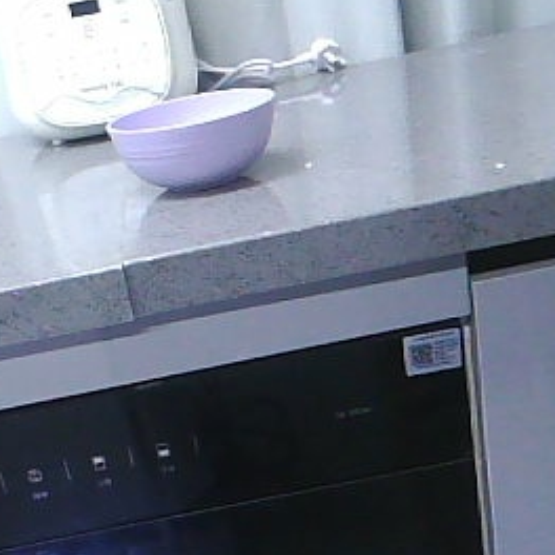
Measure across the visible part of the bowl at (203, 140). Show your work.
Real size ≈ 11.5 cm
Edges: (121, 157), (269, 127)
Size in the image = √((269 - 121)² + (157 - 127)²) = 151 px
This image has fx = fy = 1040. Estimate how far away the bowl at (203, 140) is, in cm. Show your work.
Depth = focal length × real size / size in the image = 1040 × 11.5 / 151 = 79.2 cm
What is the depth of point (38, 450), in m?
0.740
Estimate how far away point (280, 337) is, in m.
0.712
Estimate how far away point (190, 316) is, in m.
0.698
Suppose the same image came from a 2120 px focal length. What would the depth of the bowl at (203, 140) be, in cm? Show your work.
Depth = focal length × real size / size in the image = 2120 × 11.5 / 151 = 161.5 cm
